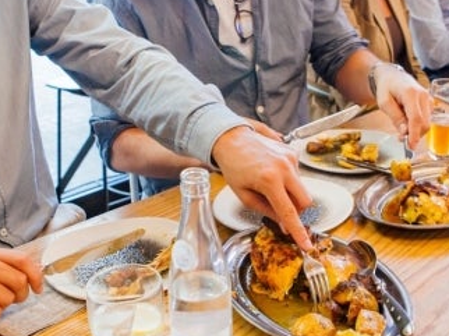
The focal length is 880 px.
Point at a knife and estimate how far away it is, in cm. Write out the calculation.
Position in the image: (92, 253)
Edges: (43, 272), (144, 232)
Size in pixels = sqrt((144 - 43)^2 + (272 - 232)^2) = 109 px
Real size ≈ 14.2 cm
Depth = focal length * real size / size in pixels = 880 * 14.2 / 109 = 114.6 cm
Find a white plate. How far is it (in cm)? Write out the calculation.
Position in the image: (313, 216)
Edges: (214, 212), (352, 204)
Size in pixels = sqrt((352 - 214)^2 + (212 - 204)^2) = 138 px
Real size ≈ 19.5 cm
Depth = focal length * real size / size in pixels = 880 * 19.5 / 138 = 124.3 cm
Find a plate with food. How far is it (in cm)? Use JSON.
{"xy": [292, 300], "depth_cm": 105.1}
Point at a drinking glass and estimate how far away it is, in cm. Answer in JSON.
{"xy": [127, 317], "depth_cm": 93.5}
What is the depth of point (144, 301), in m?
0.940
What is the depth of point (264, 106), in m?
1.809
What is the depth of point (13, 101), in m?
1.443
